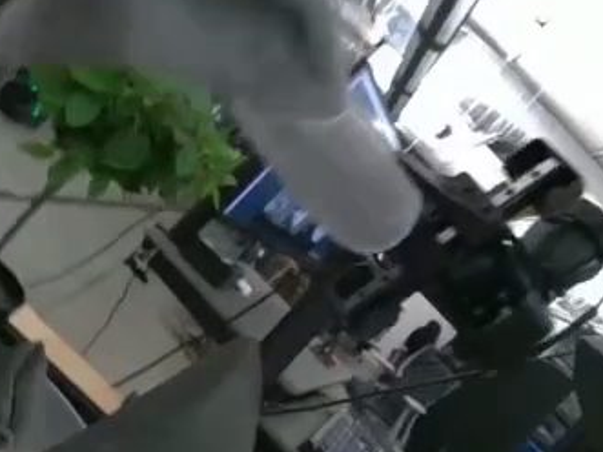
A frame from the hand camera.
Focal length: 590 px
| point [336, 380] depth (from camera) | 140.9 cm. |
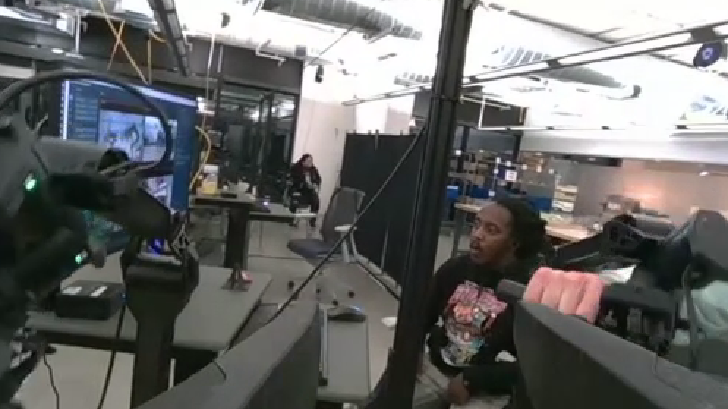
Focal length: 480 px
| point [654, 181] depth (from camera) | 500.2 cm. |
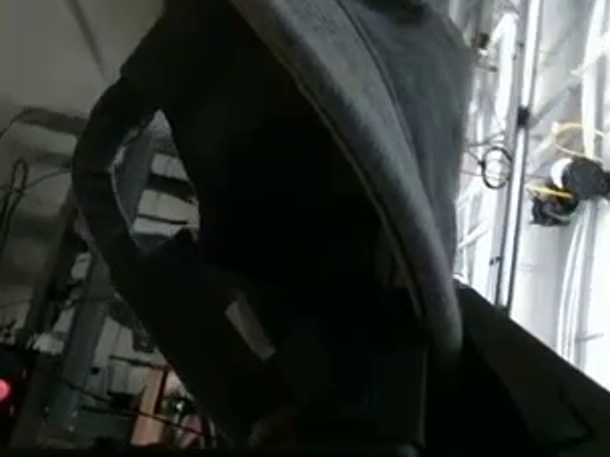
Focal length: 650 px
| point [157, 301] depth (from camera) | 13.6 cm. |
